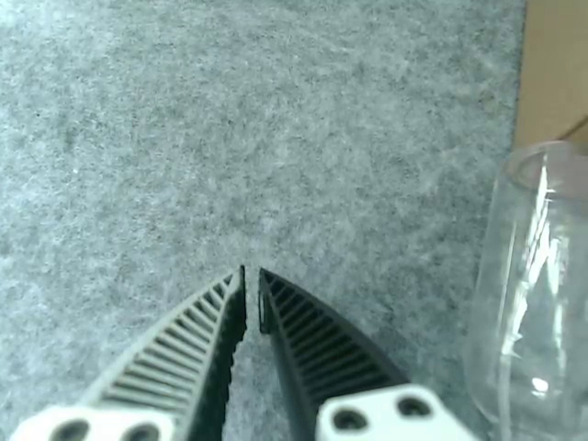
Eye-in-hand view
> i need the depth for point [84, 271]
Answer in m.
Close to 0.163 meters.
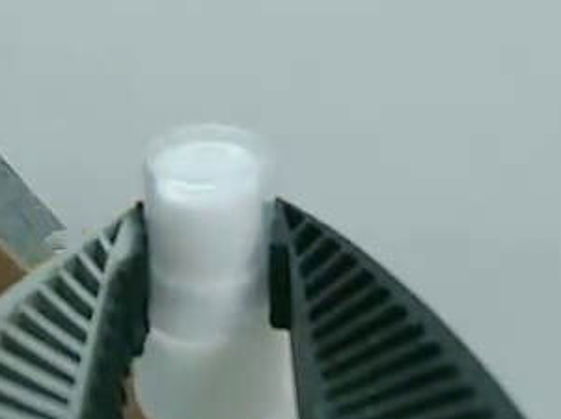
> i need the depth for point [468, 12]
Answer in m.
Close to 0.549 meters.
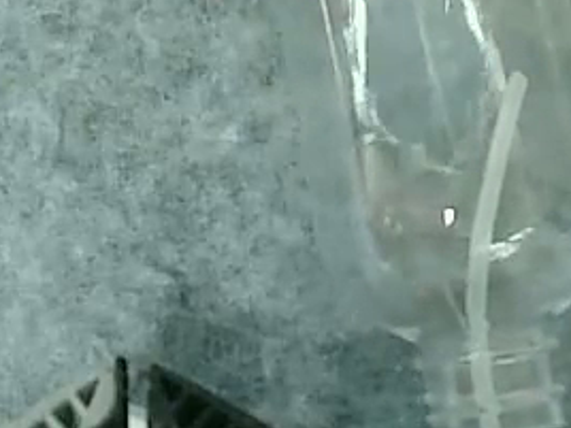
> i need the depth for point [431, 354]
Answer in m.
Close to 0.141 meters.
